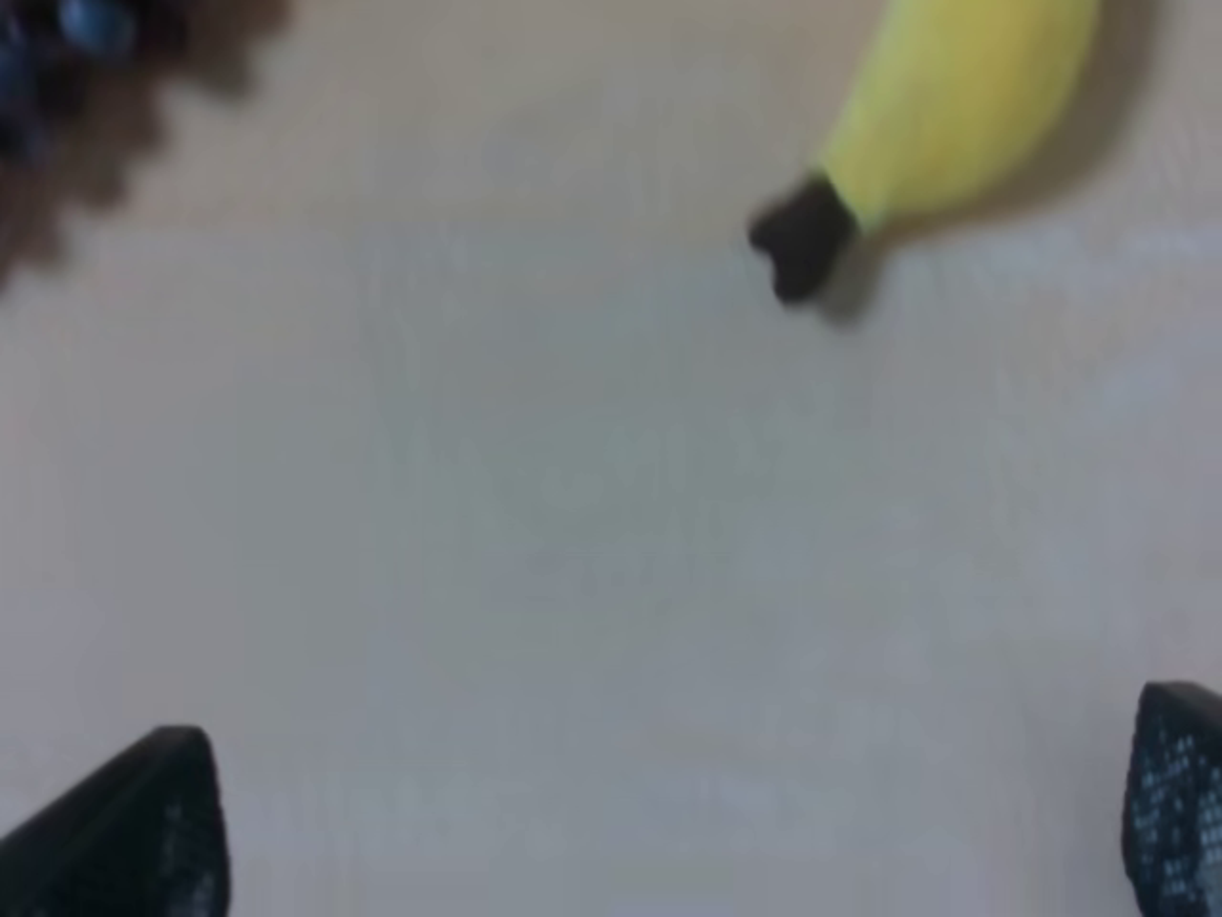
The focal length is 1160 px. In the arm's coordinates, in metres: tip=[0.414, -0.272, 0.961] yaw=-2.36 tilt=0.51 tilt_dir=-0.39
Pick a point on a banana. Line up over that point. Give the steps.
Banana: pixel (965, 81)
Spot straight below the gripper: (755, 626)
Error right in the image ≈ 0.050 m
Error up in the image ≈ 0.126 m
Image right, in the arm's axes = (cos(yaw), sin(yaw)) = (cos(-2.36), sin(-2.36)) = (-0.710, -0.704)
Image up, in the arm's axes = (-sin(yaw), cos(yaw)) = (0.704, -0.710)
Move = error right × image right + error up × image up = 0.050 × (-0.710, -0.704) + 0.126 × (0.704, -0.710) = (0.053, -0.125) m
New position = tip + move = (0.414, -0.272) + (0.053, -0.125) = (0.467, -0.397) m
Distance to move = √(0.053² + (-0.125)²) = 0.136 m
Lined up already (within 0.02 m)? 0.136 ≥ 0.02, so no
